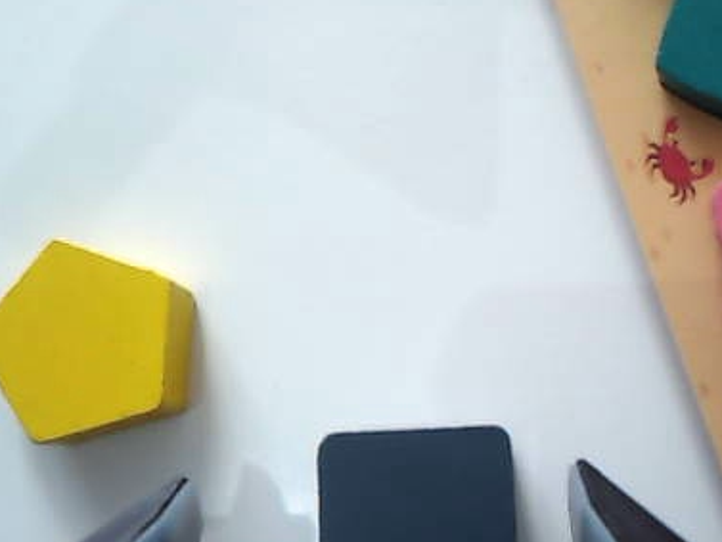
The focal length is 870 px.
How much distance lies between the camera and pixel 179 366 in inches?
6.28

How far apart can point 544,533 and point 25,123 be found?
127mm

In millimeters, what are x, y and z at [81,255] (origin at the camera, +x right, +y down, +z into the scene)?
(-49, -2, 159)

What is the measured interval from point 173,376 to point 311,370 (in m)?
0.02

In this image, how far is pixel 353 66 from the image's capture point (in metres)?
0.17

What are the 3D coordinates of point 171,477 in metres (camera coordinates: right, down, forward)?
(-0.035, 0.038, 0.162)

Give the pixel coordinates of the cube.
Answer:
(420,527)

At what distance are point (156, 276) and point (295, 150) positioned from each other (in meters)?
0.04

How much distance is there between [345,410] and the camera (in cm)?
15.8

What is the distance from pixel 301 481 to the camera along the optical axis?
0.516 ft

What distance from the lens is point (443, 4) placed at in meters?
0.17

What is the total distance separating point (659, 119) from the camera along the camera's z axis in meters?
0.15

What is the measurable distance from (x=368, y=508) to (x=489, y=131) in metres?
0.07

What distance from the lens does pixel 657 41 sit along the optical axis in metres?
0.15

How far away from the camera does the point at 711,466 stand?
0.470ft

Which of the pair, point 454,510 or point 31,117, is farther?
point 31,117
